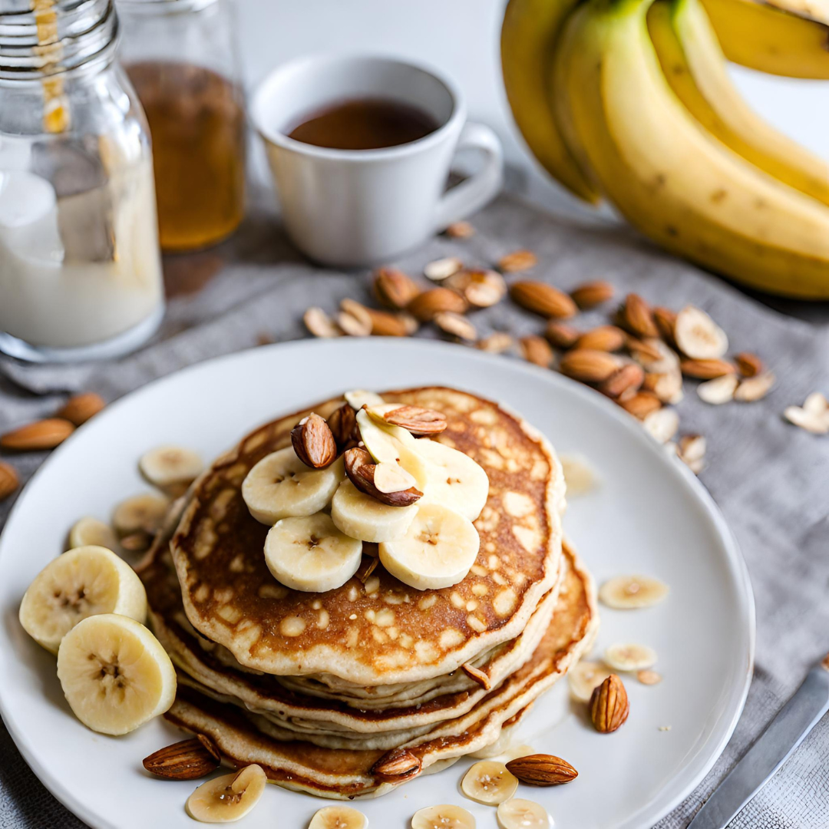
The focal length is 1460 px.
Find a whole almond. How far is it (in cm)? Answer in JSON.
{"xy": [185, 759], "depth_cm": 38.9}
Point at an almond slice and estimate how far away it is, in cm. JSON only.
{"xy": [698, 335], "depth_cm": 55.7}
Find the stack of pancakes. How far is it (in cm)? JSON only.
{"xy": [371, 630], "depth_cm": 39.3}
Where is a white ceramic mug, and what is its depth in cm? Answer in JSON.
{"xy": [369, 180], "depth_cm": 55.7}
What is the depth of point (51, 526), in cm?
44.4
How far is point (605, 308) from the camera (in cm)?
57.5
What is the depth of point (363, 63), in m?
0.598
